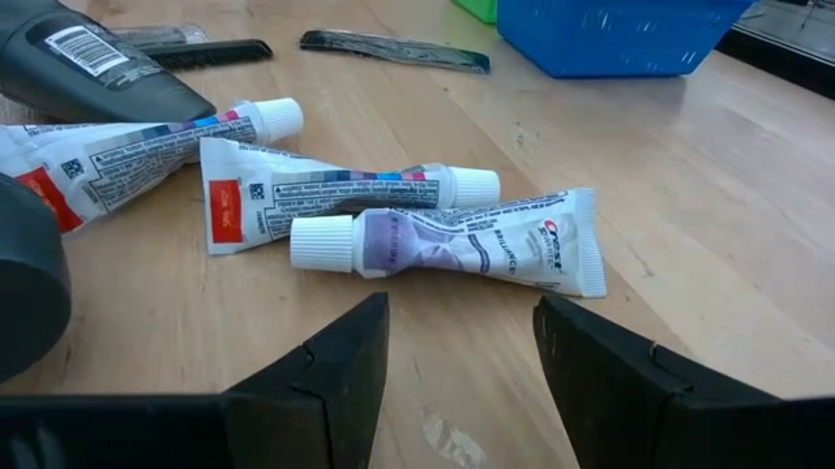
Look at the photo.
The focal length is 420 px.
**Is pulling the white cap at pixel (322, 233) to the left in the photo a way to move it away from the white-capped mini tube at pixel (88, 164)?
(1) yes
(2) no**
(2) no

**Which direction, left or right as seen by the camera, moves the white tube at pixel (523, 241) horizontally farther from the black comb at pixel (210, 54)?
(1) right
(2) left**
(1) right

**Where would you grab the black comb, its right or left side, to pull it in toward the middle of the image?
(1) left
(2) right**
(2) right

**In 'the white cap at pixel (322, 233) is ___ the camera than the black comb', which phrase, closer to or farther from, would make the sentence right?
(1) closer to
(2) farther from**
(1) closer to

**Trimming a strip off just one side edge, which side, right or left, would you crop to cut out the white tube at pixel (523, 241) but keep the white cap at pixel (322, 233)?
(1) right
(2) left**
(1) right

